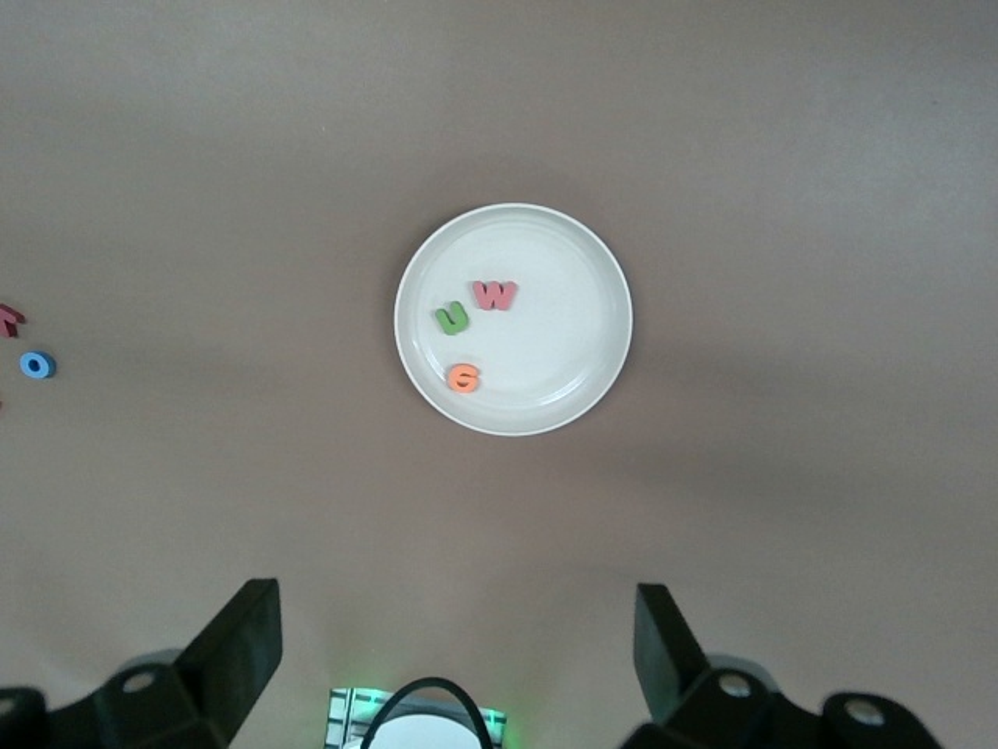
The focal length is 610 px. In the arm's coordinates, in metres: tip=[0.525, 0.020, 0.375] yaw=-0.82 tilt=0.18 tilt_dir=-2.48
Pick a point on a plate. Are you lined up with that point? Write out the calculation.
Plate: at (515, 315)
Spot straight below the gripper: (492, 319)
Error right in the image: about 0.019 m
Error up in the image: about 0.003 m
Image right, in the arm's axes = (cos(yaw), sin(yaw)) = (cos(-0.82), sin(-0.82)) = (0.682, -0.731)
Image up, in the arm's axes = (-sin(yaw), cos(yaw)) = (0.731, 0.682)
Move = error right * image right + error up * image up = 0.019 * (0.682, -0.731) + 0.003 * (0.731, 0.682) = (0.015, -0.012) m
Target = tip + move = (0.525, 0.020) + (0.015, -0.012) = (0.540, 0.008) m
Length of the move = sqrt(0.015^2 + (-0.012)^2) = 0.019 m
Lined up (within 0.02 m)? 0.019 < 0.02, so yes
